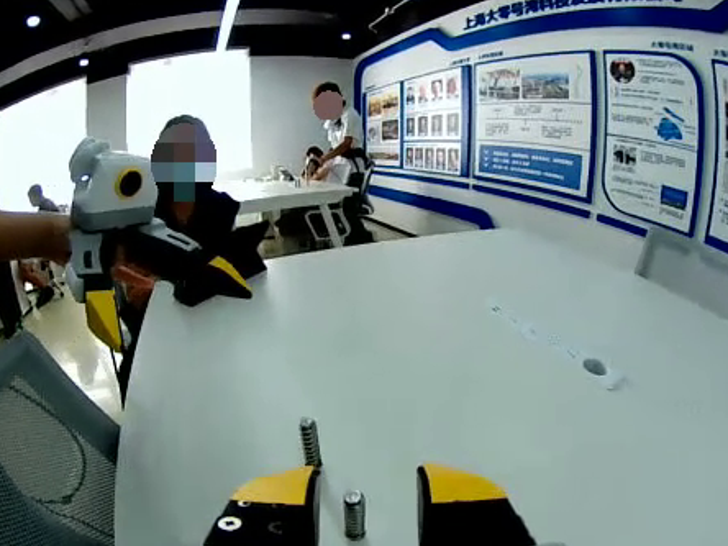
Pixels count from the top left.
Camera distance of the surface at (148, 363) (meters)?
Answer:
0.426 metres
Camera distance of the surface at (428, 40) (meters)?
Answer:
2.965 metres
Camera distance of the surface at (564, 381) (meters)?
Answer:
0.378 metres
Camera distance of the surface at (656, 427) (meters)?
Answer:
0.272 metres
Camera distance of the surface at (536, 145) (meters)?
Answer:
2.200 metres
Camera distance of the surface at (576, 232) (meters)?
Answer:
2.058 metres
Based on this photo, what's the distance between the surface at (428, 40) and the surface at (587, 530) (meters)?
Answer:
3.869 metres
